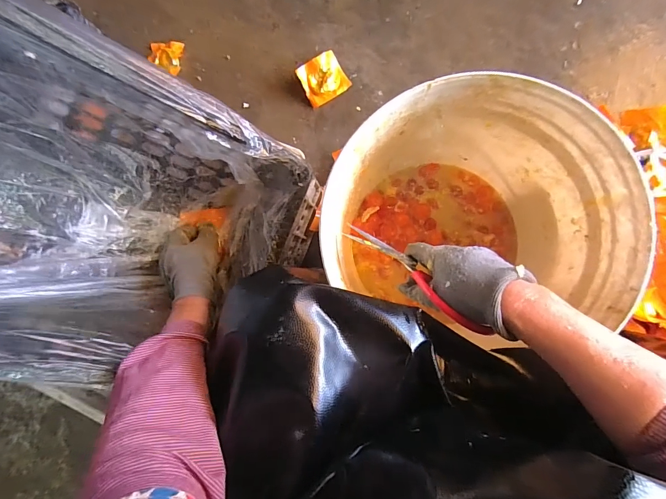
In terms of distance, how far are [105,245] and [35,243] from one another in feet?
0.271

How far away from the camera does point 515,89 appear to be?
34.1 cm

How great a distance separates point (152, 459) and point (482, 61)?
82.9cm

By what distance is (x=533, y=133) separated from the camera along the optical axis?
0.390 m

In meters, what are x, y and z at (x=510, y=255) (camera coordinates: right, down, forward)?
(0.296, 0.010, 0.577)

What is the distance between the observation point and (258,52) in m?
0.757

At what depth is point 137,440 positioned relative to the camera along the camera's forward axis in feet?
0.878

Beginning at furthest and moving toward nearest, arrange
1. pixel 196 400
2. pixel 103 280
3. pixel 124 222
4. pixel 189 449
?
1. pixel 124 222
2. pixel 103 280
3. pixel 196 400
4. pixel 189 449

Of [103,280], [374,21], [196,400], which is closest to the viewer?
[196,400]

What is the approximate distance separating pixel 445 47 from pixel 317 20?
0.281 metres

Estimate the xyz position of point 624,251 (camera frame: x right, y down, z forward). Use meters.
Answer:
(0.281, 0.002, 0.332)

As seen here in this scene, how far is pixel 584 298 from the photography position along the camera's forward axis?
0.368 meters

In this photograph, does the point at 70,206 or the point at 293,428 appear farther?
the point at 70,206

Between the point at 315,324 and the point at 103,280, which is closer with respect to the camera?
the point at 315,324

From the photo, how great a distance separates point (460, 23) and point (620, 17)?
0.998 feet

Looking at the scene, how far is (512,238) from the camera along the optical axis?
0.568m

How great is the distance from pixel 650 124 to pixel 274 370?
78.9cm

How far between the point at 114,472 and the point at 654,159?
636 millimetres

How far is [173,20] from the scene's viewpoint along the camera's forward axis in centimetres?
80.5

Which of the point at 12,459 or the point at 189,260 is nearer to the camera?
the point at 189,260

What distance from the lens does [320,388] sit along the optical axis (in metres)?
0.295

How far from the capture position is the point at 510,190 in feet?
1.742

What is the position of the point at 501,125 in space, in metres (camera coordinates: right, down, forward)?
(0.202, -0.149, 0.413)
